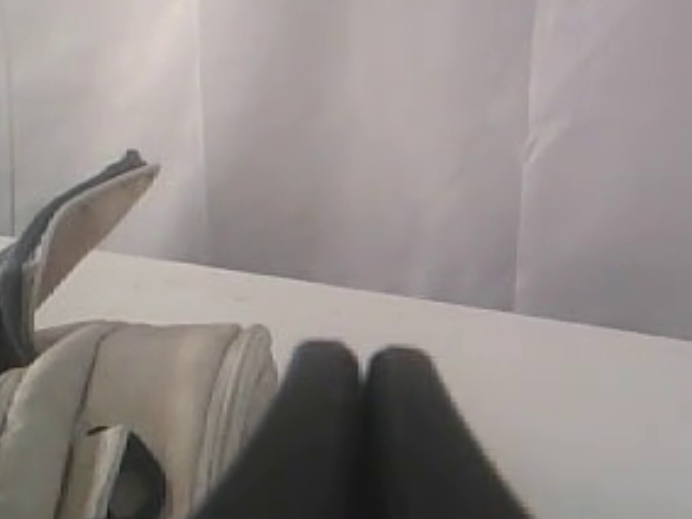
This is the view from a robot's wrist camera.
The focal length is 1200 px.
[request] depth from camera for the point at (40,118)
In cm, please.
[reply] 89.7 centimetres.
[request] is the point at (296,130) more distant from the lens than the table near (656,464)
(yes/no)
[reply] Yes.
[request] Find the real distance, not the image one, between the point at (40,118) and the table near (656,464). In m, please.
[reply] 0.502 metres.
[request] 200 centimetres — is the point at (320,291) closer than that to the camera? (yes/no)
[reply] Yes.
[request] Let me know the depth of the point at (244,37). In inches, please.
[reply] 33.0 inches.
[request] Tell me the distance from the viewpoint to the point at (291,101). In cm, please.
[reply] 85.6 centimetres.
